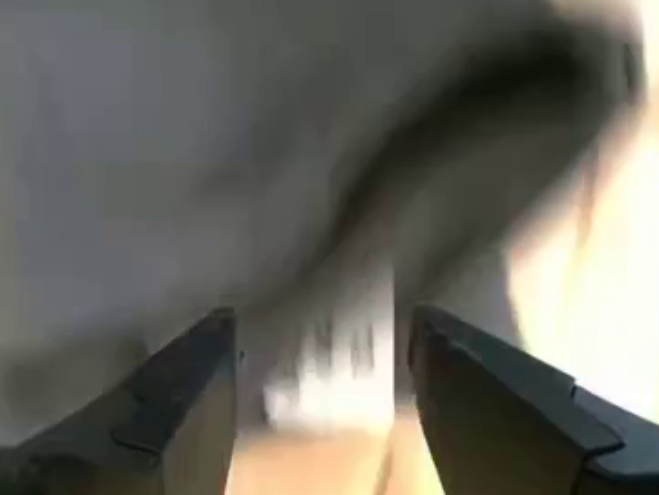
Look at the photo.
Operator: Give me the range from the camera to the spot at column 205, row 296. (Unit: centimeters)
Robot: 18.8 cm
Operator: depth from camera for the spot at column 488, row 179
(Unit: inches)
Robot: 8.9 in
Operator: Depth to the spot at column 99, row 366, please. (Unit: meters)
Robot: 0.175 m
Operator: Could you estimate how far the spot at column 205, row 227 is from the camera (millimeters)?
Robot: 193 mm
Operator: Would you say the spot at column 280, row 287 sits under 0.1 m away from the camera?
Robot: No
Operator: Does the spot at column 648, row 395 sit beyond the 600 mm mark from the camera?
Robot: No
